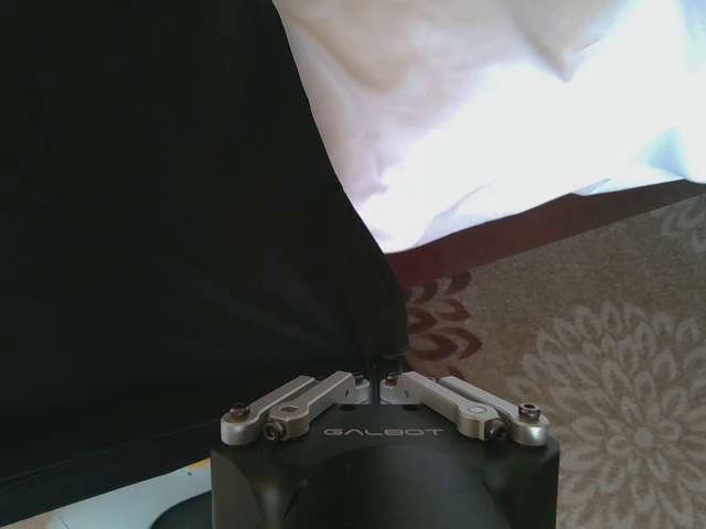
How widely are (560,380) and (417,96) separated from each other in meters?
0.560

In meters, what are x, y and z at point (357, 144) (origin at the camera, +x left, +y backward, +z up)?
(-0.006, -0.274, 0.078)

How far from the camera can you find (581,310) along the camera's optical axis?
2.247ft

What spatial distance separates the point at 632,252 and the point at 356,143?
63.2 cm

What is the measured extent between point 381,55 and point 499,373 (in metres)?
0.552

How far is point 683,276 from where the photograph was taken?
0.678m

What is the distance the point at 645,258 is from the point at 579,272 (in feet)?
0.353

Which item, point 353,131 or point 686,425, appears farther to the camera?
point 686,425

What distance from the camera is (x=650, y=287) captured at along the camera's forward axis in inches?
26.89

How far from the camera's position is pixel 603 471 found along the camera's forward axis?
24.17 inches

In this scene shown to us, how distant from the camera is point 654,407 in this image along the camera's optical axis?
2.077ft

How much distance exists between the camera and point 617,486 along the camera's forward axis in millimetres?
605

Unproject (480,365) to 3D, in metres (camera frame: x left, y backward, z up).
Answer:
(-0.208, -0.680, -0.154)

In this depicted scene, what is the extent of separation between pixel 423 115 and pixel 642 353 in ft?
1.976

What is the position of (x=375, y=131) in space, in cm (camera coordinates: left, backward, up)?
(-1.7, -27.2, 8.6)

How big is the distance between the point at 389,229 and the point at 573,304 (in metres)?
0.510

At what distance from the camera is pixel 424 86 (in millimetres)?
264

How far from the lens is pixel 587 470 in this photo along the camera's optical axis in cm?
61.8

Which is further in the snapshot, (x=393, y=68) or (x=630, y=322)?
(x=630, y=322)

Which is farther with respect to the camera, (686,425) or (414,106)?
(686,425)

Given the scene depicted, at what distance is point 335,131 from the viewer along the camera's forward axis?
26.9 centimetres
